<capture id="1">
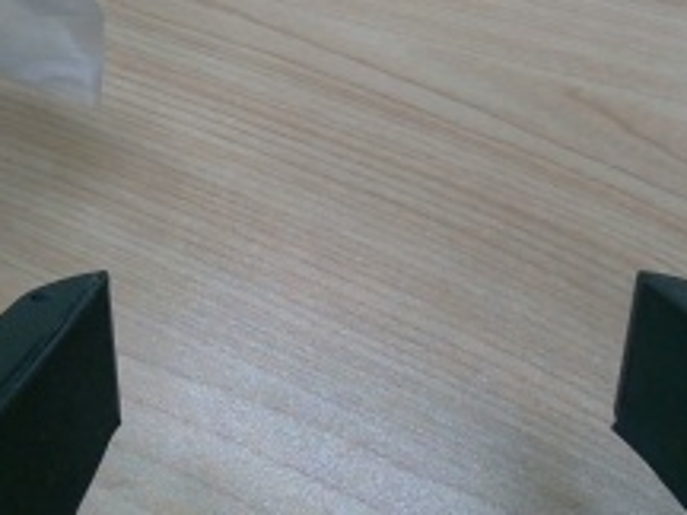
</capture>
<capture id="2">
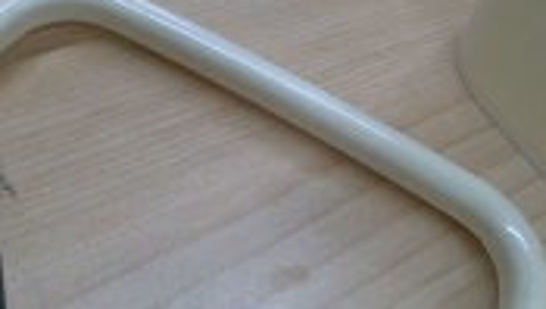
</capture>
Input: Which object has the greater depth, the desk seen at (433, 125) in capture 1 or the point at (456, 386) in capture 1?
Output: the desk seen at (433, 125) in capture 1
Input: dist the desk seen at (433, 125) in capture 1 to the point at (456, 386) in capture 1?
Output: 0.063 meters
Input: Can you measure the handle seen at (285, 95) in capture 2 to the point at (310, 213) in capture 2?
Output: 0.032 meters
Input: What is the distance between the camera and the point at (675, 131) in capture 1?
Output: 0.163 meters
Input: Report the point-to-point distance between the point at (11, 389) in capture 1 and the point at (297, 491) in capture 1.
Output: 0.070 meters
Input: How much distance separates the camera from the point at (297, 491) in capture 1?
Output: 0.124 meters
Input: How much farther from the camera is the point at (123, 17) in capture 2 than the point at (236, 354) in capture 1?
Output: 0.045 meters
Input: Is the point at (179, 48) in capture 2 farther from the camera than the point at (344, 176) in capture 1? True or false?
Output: true
